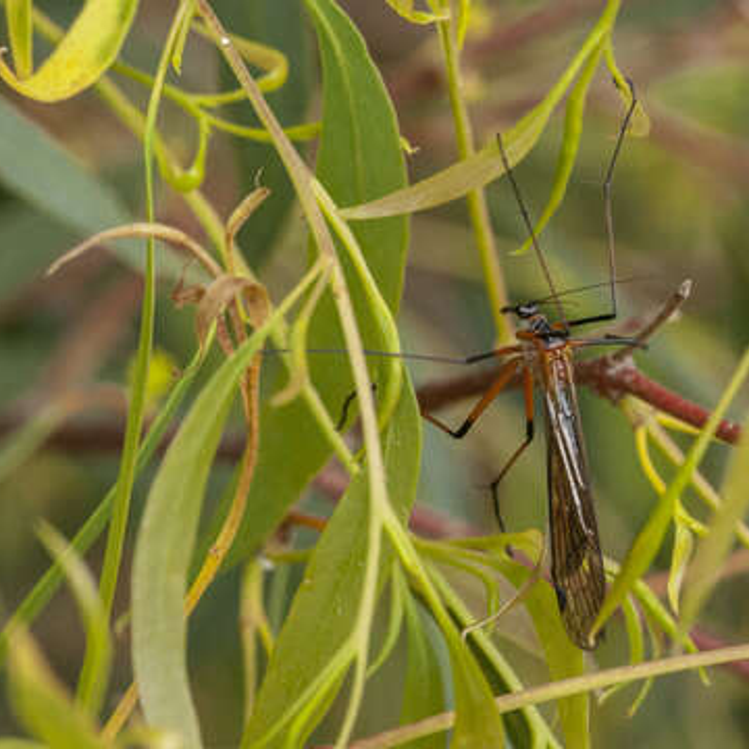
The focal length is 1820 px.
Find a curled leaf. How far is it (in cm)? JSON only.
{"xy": [142, 231], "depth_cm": 13.2}
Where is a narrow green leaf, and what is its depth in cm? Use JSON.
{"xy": [681, 481], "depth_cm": 12.3}
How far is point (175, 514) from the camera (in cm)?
12.4
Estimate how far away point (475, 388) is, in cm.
17.6
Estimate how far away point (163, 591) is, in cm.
12.3
